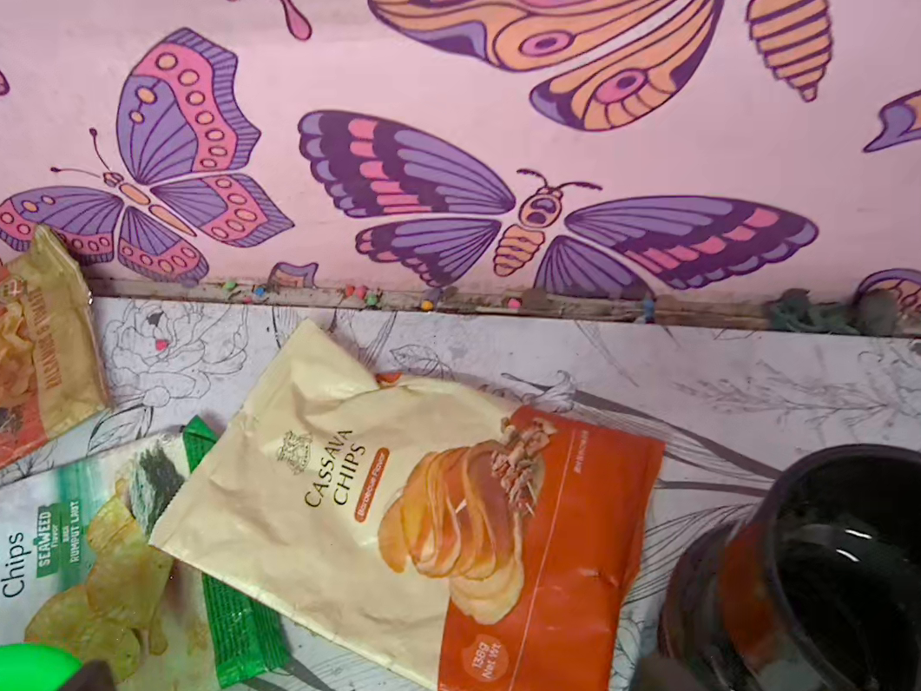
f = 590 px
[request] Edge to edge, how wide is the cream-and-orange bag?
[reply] 180 millimeters
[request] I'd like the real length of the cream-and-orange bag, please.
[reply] 281 millimeters
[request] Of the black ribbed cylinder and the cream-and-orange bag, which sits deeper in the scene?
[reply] The cream-and-orange bag
